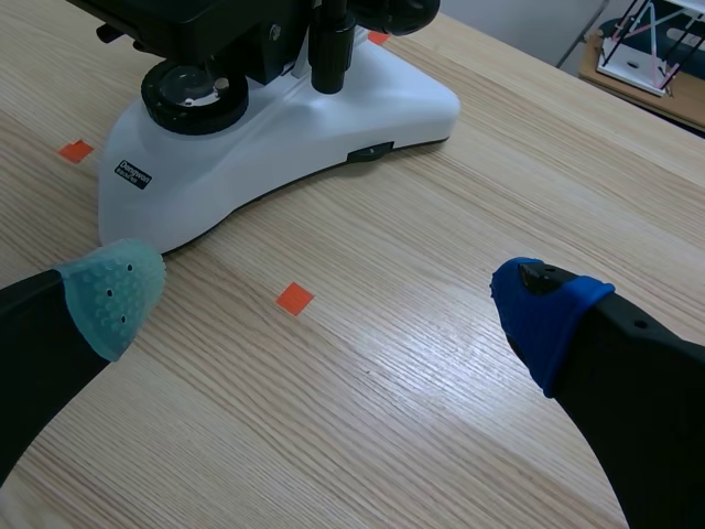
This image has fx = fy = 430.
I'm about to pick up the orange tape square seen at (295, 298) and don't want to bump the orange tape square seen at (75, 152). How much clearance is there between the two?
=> 19.5 cm
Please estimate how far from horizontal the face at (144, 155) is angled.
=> 23°
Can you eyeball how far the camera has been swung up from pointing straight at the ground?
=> 29°
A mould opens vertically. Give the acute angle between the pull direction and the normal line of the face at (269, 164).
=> 87°
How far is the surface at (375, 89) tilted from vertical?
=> 77°
